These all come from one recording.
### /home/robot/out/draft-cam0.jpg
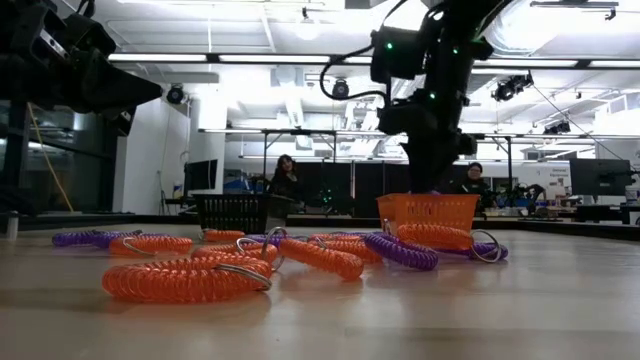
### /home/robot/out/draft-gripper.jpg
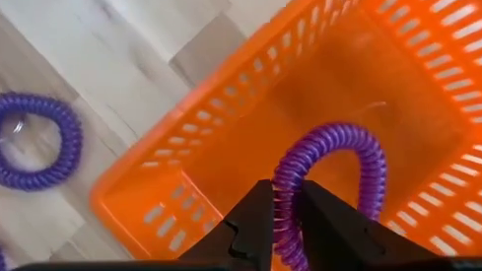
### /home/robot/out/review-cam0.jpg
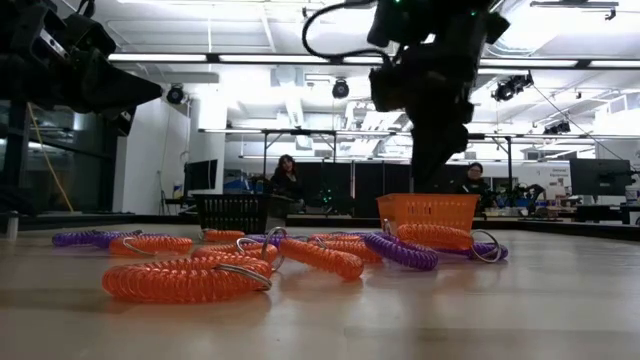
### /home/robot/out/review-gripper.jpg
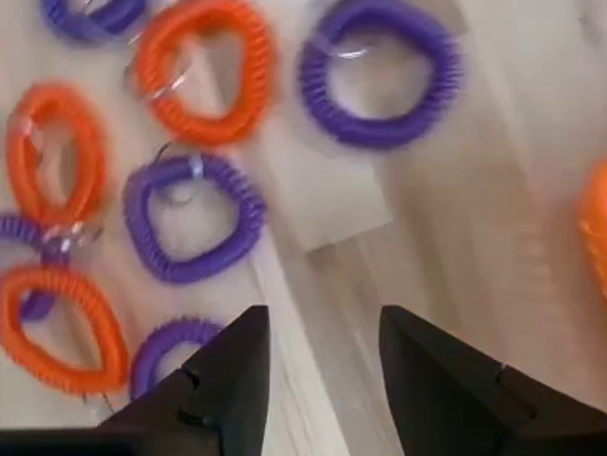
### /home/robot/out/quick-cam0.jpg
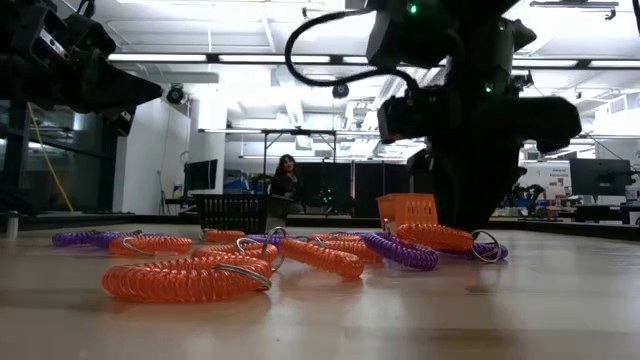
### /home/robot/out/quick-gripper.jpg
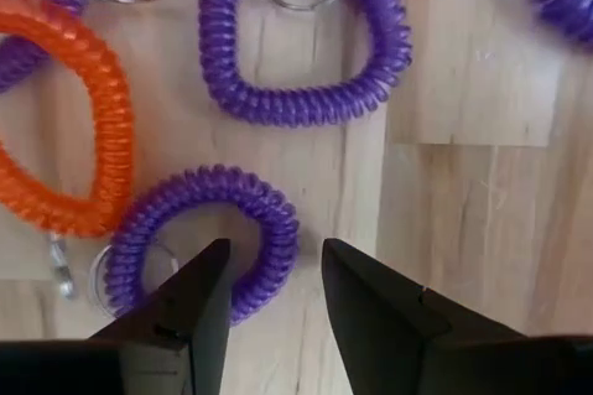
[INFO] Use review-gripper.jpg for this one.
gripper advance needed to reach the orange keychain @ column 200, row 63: 9 cm
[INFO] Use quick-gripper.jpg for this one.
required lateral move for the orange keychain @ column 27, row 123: Left
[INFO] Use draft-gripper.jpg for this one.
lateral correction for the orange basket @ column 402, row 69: Right
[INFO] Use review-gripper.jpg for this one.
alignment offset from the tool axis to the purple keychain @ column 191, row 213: Left: 5 cm, up: 0 cm
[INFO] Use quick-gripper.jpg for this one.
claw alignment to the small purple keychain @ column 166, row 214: Left: 3 cm, up: 1 cm
